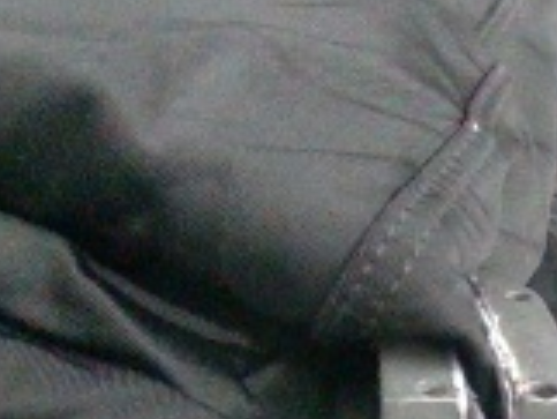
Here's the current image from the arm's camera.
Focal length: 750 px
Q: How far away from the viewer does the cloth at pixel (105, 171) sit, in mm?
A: 97 millimeters
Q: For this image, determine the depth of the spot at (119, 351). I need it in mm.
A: 92 millimeters
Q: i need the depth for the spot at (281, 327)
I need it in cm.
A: 9.7 centimeters
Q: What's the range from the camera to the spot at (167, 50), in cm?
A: 11.4 centimeters
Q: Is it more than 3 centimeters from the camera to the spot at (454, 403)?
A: Yes
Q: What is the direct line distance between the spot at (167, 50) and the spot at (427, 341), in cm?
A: 5.6 centimeters
